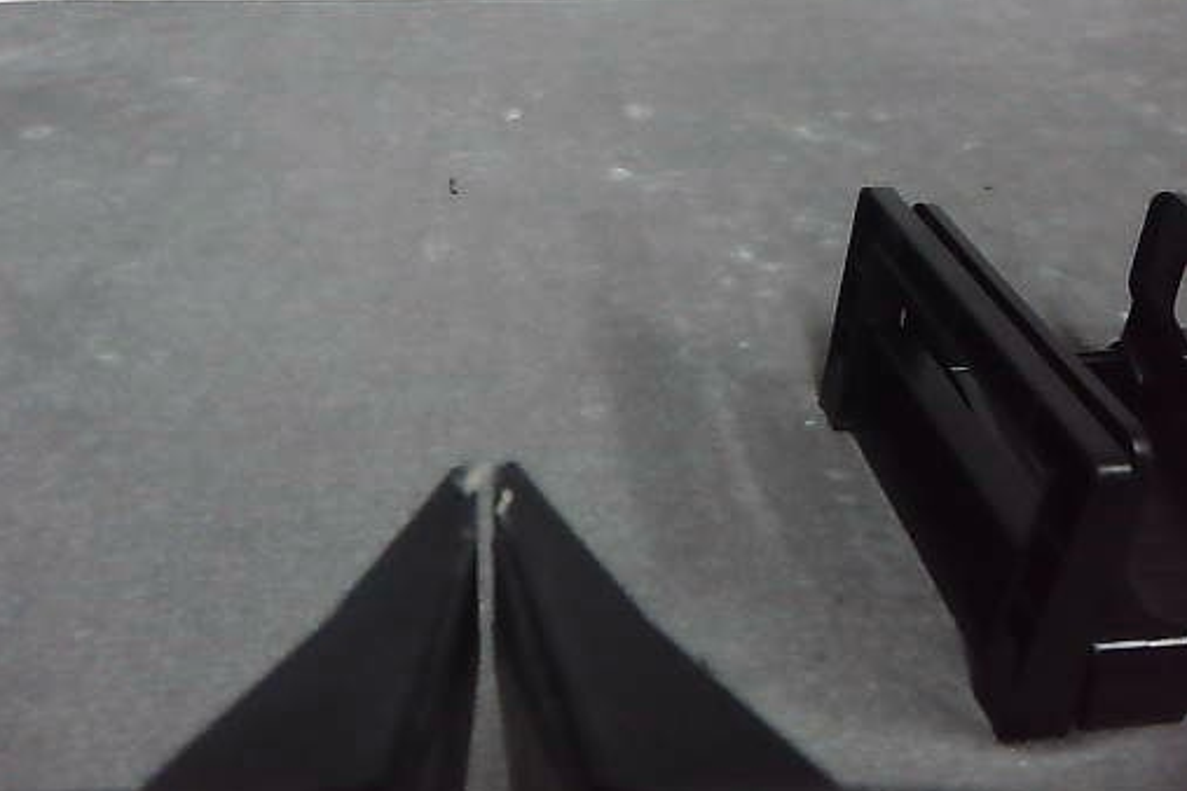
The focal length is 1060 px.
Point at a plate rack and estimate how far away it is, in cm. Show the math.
Location: (998, 476)
Opposite edges: (1018, 293), (1018, 743)
Size in pixels = 743 − 293 = 450 px
Actual size ≈ 10.0 cm
Distance = focal length × actual size ÷ size in pixels = 1060 × 10.0 ÷ 450 = 23.6 cm
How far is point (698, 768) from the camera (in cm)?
6.8
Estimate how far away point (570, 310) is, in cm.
38.8
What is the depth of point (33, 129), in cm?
54.1
